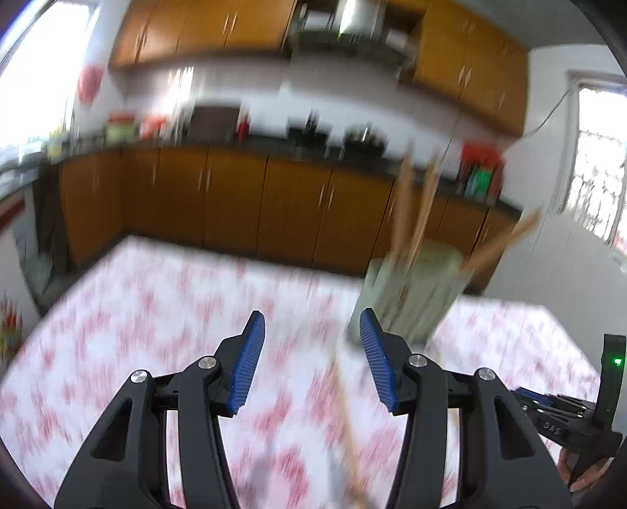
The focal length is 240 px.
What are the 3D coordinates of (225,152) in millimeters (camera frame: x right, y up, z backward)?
(-515, 604, -1281)

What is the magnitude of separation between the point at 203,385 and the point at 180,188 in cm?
161.7

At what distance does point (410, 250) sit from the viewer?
0.218 metres

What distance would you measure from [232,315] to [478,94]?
2.069 meters

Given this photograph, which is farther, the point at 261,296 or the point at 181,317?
the point at 261,296

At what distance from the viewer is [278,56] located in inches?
51.59

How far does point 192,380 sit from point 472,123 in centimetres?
248.4

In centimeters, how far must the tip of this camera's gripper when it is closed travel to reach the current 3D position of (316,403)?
17.3

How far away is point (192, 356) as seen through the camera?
253 millimetres

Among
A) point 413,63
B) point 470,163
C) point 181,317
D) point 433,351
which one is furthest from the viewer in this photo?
point 470,163

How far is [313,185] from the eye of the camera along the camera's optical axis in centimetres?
137.9

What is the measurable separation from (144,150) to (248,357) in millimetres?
1763

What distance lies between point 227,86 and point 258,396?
83.45 inches

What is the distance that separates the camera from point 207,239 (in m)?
1.540

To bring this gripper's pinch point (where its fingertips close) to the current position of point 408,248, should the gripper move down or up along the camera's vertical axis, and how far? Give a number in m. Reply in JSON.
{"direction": "up", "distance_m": 0.040}

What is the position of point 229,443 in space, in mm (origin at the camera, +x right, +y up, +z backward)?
(-82, -185, -173)

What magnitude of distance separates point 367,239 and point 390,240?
0.505 feet

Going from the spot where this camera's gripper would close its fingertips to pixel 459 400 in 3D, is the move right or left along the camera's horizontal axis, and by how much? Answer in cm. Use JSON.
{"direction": "right", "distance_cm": 5.1}

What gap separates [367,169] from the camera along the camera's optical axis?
134.0 centimetres

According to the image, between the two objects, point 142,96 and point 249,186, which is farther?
point 142,96

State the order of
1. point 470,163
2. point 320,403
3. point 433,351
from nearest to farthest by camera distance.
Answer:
point 320,403
point 433,351
point 470,163

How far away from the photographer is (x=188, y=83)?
1.506 meters

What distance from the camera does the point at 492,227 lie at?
146.3 centimetres

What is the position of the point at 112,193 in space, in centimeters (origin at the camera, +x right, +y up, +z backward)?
(-144.0, 43.9, -125.1)

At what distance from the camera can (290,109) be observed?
65.10 inches

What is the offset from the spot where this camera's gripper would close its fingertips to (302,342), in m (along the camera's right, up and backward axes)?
(-0.014, -0.088, -0.190)

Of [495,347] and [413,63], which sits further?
[413,63]
